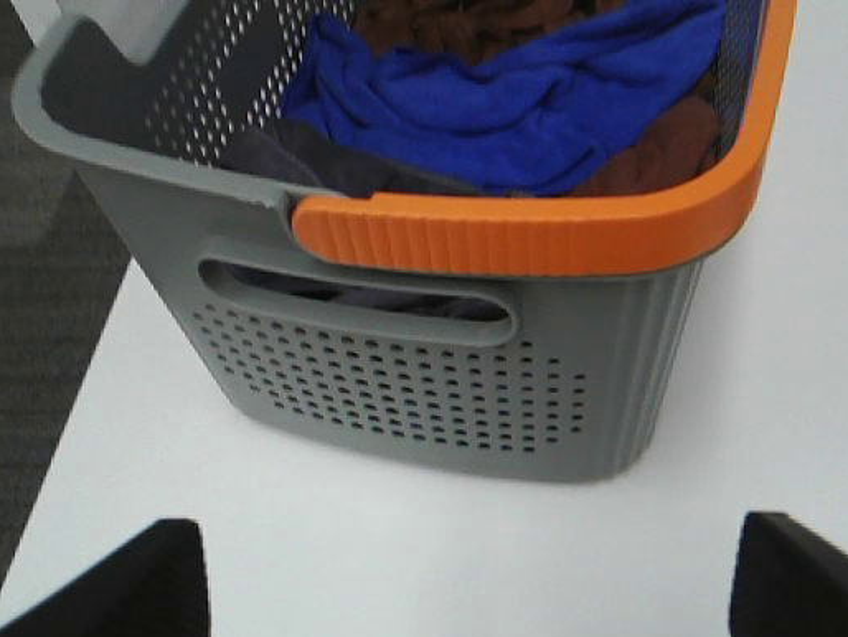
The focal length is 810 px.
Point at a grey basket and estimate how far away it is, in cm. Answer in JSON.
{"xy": [546, 391], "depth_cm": 32.7}
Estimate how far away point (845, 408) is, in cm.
41.7
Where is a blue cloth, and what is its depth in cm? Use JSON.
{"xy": [528, 119], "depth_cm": 50.0}
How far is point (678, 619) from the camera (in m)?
0.36
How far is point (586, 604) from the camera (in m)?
0.37
